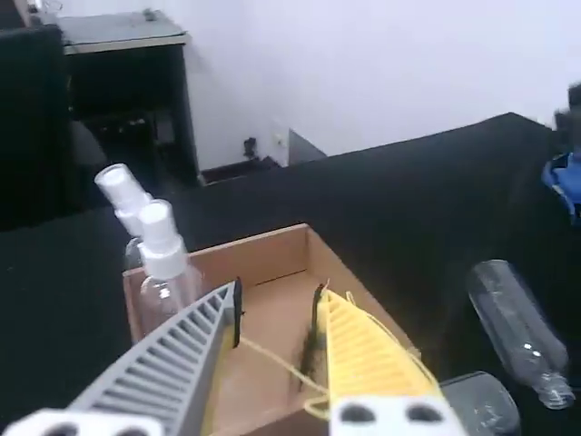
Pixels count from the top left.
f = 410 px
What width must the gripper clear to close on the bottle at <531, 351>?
Looks like 41 mm.
